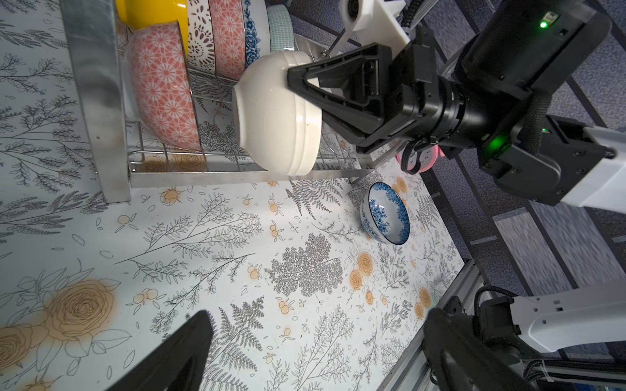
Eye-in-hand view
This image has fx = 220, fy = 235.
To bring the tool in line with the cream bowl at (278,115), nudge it left.
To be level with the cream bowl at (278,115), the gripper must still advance 12.1 centimetres.
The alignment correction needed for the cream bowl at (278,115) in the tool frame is 3.0 centimetres left and 6.2 centimetres up.
